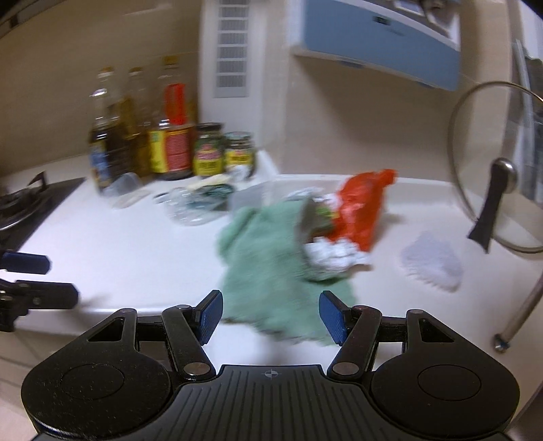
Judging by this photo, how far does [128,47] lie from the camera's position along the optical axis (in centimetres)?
46.7

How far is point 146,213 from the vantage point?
419 millimetres

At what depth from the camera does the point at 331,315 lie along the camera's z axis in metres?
0.110

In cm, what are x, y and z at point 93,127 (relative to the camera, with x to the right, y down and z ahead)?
(-37.0, -22.6, 41.3)

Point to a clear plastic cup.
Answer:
(126, 188)

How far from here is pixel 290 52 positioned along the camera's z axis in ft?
1.032

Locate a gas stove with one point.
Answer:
(24,204)

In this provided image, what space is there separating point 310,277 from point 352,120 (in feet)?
0.947

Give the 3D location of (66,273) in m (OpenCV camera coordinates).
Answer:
(-0.282, 0.057, 0.270)

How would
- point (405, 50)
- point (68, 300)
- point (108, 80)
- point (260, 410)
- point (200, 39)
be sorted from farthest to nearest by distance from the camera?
1. point (200, 39)
2. point (108, 80)
3. point (405, 50)
4. point (68, 300)
5. point (260, 410)

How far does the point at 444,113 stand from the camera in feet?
1.307

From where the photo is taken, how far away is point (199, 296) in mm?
264

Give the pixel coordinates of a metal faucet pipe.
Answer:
(519, 312)

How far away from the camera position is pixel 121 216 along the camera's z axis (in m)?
0.410

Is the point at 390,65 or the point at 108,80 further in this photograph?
the point at 108,80

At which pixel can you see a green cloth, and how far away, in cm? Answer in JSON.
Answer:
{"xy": [272, 258], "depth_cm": 27.7}

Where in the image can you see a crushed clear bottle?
[200, 204]

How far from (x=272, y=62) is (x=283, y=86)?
11.8 cm

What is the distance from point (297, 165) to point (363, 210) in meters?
0.148

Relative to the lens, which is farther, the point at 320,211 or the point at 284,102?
the point at 284,102

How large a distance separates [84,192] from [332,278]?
1.961 feet

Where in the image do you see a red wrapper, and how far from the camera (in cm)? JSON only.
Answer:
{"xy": [363, 207], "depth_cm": 32.6}

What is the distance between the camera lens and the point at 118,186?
43.1cm
